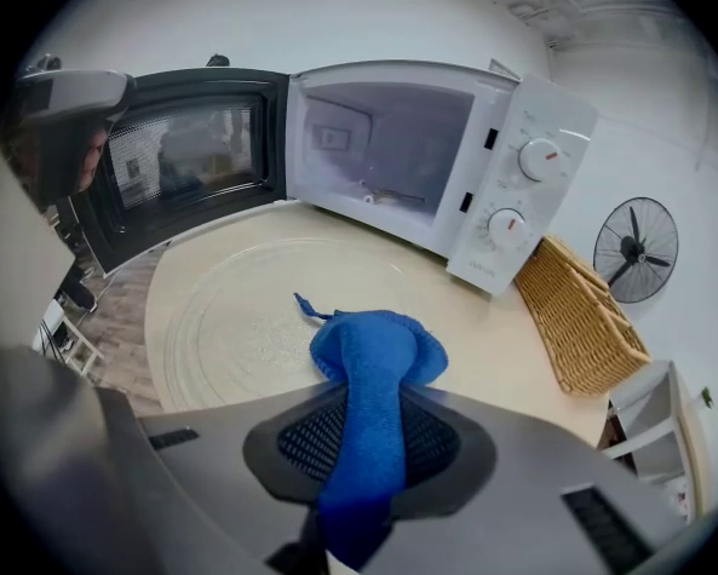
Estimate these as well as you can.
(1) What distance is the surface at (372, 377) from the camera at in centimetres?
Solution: That's 9.3 cm.
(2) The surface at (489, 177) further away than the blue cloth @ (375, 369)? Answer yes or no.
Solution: yes
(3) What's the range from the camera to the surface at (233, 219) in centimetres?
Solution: The camera is 29.0 cm from the surface at (233, 219).
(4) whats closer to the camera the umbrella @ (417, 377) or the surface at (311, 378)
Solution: I don't see the umbrella anywhere in the frame.
